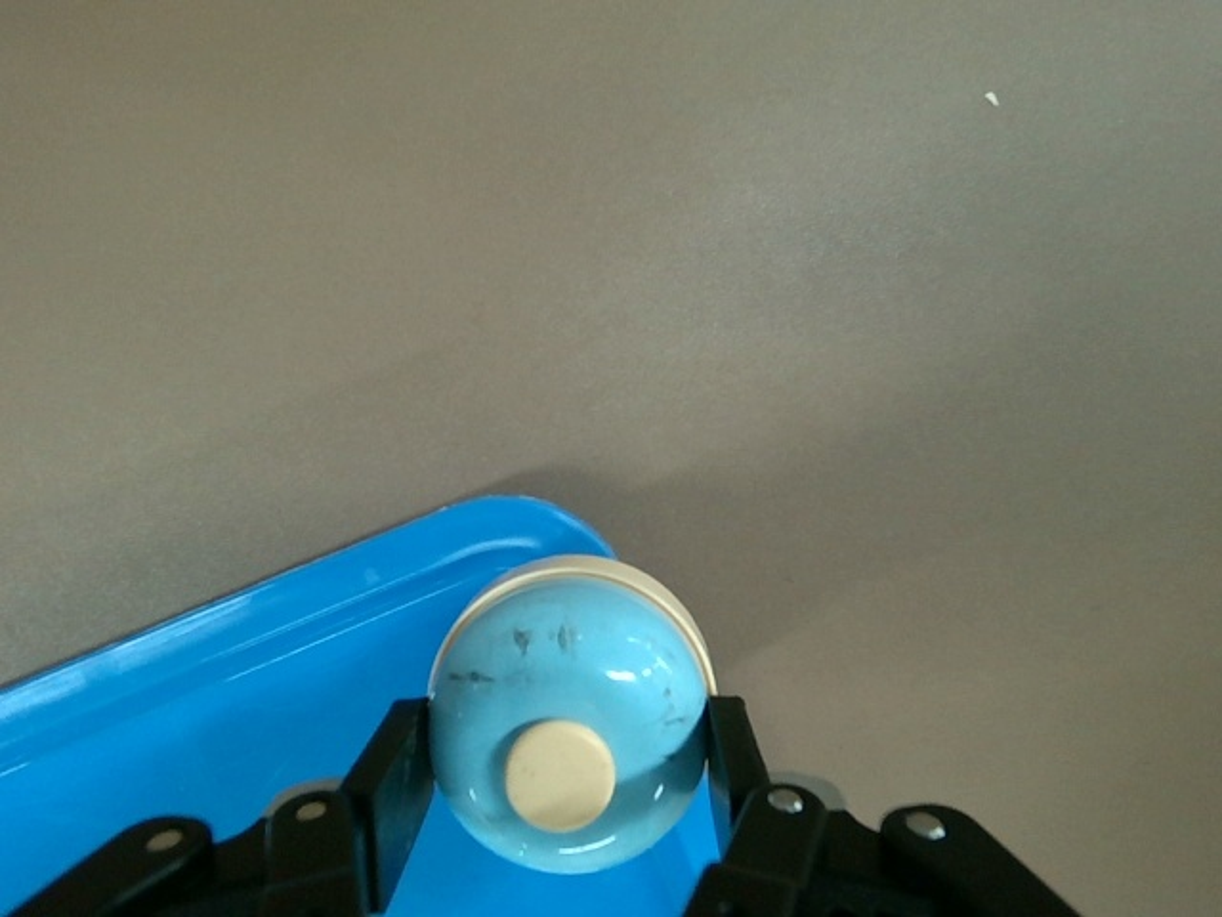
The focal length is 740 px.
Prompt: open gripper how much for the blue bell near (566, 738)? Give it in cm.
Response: around 5.2 cm

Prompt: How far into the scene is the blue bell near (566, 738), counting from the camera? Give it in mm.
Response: around 129 mm

